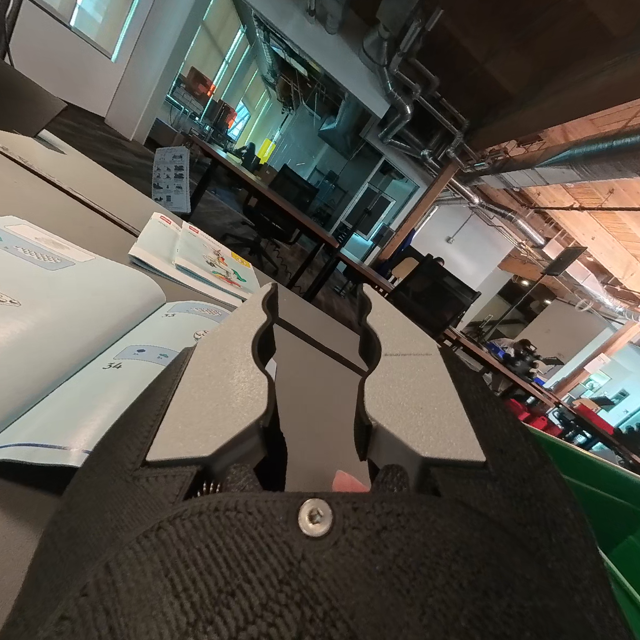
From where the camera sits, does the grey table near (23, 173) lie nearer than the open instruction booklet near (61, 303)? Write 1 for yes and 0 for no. 0
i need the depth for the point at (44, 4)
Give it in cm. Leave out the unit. 271.5
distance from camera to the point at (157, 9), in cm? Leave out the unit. 371.1
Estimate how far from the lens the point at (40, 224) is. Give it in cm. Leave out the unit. 24.4
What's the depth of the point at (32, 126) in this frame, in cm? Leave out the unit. 37.8
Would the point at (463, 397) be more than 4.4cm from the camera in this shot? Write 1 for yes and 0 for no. 1
